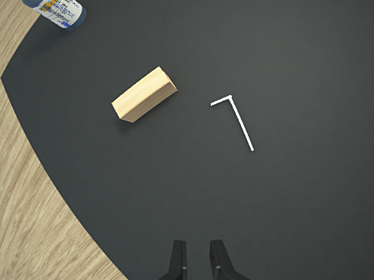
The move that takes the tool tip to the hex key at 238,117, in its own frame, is 2 inches right, 3 inches up and 6 inches forward.
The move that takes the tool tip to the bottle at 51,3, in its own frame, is 9 inches left, 10 inches up and 8 inches forward.
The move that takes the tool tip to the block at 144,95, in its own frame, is 2 inches left, 4 inches up and 6 inches forward.
